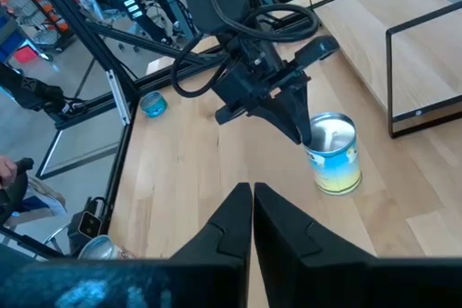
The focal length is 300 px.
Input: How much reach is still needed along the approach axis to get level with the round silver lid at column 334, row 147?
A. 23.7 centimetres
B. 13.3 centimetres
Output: A.
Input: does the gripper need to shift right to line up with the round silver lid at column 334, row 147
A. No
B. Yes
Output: B.
